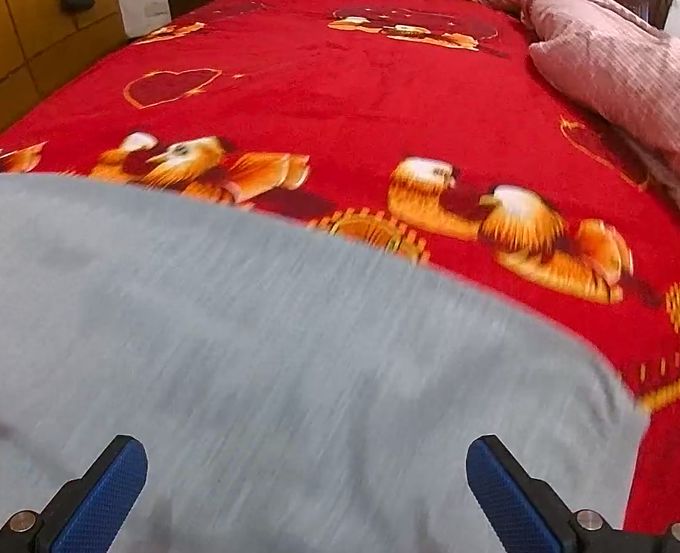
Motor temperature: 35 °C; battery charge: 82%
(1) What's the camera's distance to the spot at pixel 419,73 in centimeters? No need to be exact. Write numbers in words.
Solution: Forty-six centimetres
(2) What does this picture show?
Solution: A grey piece of cloth lies on a red bedspread patterned with birds and hearts, with two blue-padded gripper fingers in front and a pink pillow or bundle of fabric at the right.
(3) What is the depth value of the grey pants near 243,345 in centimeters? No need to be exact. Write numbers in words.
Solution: Eighteen centimetres
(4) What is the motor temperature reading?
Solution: 35 °C
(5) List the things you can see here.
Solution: grey cloth, red patterned bedspread, pink pillow or fabric, gripper fingers
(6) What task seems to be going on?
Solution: The gripper seems to be handling or folding a grey cloth item on a bed.
